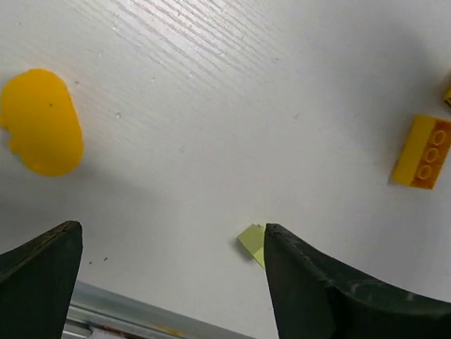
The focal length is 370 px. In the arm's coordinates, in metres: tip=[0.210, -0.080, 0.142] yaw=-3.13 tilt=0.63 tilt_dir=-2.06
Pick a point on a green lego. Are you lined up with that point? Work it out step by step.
Green lego: at (251, 242)
Where the gripper would land if lowered straight down: (118, 154)
Error right in the image ≈ 0.103 m
Error up in the image ≈ -0.079 m
Image right, in the arm's axes = (cos(yaw), sin(yaw)) = (cos(-3.13), sin(-3.13)) = (-1.000, -0.012)
Image up, in the arm's axes = (-sin(yaw), cos(yaw)) = (0.012, -1.000)
Move = error right × image right + error up × image up = 0.103 × (-1.000, -0.012) + (-0.079) × (0.012, -1.000) = (-0.104, 0.078) m
Target = tip + move = (0.210, -0.080) + (-0.104, 0.078) = (0.106, -0.002) m
Length of the move = √((-0.104)² + 0.078²) = 0.130 m
Lined up (within 0.02 m)? 0.130 ≥ 0.02, so no
